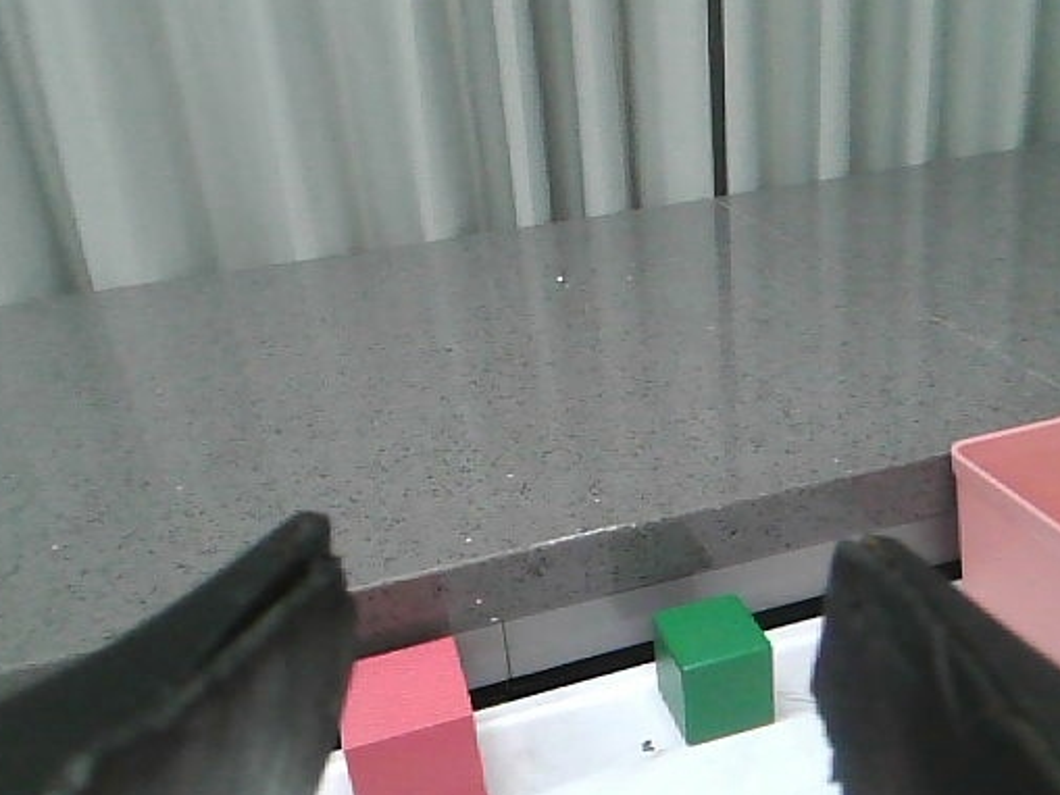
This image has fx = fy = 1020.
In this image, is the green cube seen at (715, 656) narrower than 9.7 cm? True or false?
True.
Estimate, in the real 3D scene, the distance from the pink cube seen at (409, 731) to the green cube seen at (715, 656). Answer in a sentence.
The distance of the pink cube seen at (409, 731) from the green cube seen at (715, 656) is about 15.1 cm.
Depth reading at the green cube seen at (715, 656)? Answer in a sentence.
Seen from the camera, the green cube seen at (715, 656) lies at a depth of 50.5 cm.
